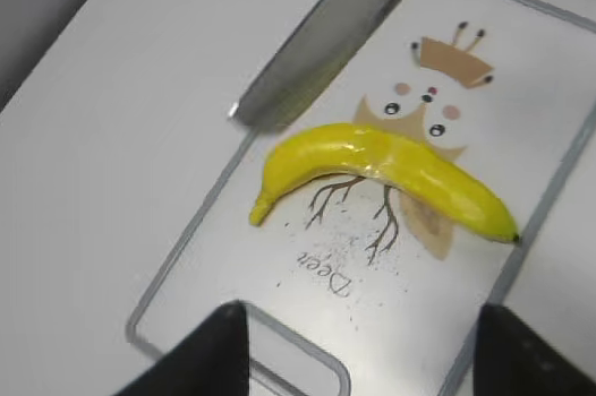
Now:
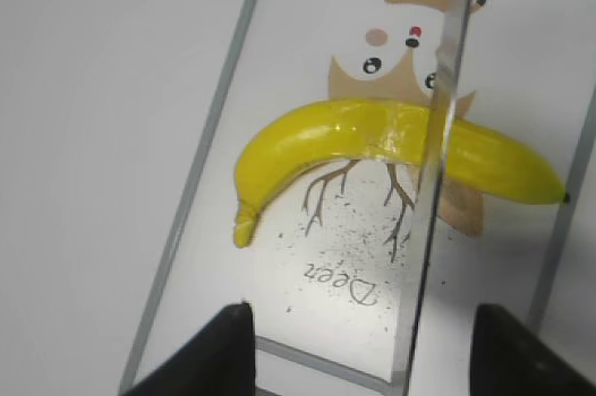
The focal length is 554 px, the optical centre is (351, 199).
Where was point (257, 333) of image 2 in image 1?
[248, 298]
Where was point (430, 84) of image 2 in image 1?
[433, 132]
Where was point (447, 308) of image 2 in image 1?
[404, 312]
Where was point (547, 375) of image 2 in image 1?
on the gripper
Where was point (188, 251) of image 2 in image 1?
[212, 221]
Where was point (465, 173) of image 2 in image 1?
[440, 202]
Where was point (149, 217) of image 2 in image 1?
[189, 188]
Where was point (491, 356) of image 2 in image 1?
on the gripper
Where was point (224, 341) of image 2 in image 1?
on the gripper
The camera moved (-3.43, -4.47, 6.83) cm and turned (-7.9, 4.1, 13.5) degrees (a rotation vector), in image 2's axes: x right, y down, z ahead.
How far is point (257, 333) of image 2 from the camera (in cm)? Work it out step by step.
Same point in image 1: (248, 298)
Lens distortion: small
Corrected for the turn = (248, 298) rotated by (7.9, -4.1, -13.5) degrees = (226, 248)
Disparity in y = 248 − 333 = -85 px
Pixels from centre = 248 − 199 = 49 px
Depth = (focal length × move down − pixels from centre × move ahead) / disparity = (554 × (-4.47) − 49 × 6.83) / (-85) = (-2476.38 − 334.67) / (-85) = -2811.05 / (-85) = 33.1 cm
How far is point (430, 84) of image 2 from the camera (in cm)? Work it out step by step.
Same point in image 1: (433, 132)
Lens distortion: small
Corrected for the turn = (433, 132) rotated by (7.9, -4.1, -13.5) degrees = (368, 41)
Disparity in x = 368 − 430 = -62 px
Pixels from centre = 368 − 351 = 17 px
Depth = (focal length × move right − pixels from centre × move ahead) / disparity = (554 × (-3.43) − 17 × 6.83) / (-62) = (-1900.22 − 116.11) / (-62) = -2016.33 / (-62) = 32.5 cm
